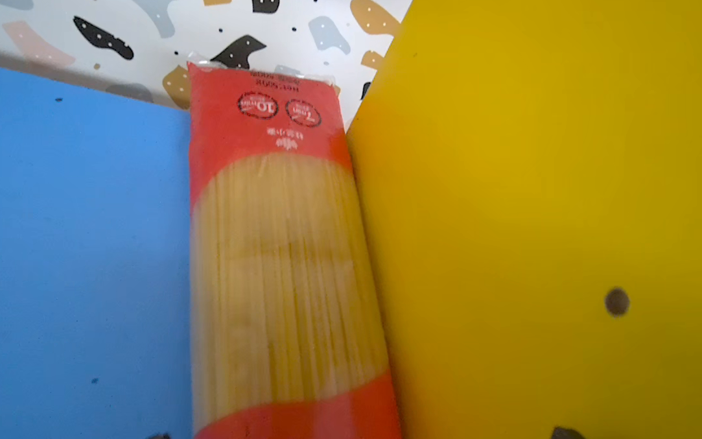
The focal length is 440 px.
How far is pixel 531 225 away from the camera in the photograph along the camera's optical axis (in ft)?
0.394

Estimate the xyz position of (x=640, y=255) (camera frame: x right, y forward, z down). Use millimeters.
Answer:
(62, 91, 7)

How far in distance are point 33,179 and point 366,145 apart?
14.9 centimetres

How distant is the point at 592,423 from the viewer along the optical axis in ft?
0.318

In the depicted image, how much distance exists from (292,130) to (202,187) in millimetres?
53

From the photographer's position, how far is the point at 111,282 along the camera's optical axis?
0.581ft

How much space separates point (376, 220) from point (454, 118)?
2.54 inches

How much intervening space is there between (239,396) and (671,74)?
14.4 centimetres

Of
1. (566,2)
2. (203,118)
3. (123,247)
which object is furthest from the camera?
(203,118)

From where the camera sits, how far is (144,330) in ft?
0.567

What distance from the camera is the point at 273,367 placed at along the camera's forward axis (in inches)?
5.92

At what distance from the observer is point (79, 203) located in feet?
0.621

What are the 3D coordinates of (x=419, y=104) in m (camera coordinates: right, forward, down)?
(0.030, 0.186, -0.046)

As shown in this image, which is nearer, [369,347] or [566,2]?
[566,2]

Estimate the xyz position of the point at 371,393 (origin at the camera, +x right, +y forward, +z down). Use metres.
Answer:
(0.008, 0.155, 0.057)

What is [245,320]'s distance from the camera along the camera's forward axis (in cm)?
15.9

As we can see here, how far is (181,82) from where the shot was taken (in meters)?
0.382

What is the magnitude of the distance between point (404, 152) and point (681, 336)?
0.128 meters

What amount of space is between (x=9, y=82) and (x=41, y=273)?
0.098 meters

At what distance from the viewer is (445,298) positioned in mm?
152

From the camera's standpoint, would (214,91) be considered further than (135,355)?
Yes

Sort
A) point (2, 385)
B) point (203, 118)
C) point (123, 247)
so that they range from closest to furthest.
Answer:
point (2, 385)
point (123, 247)
point (203, 118)

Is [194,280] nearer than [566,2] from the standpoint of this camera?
No
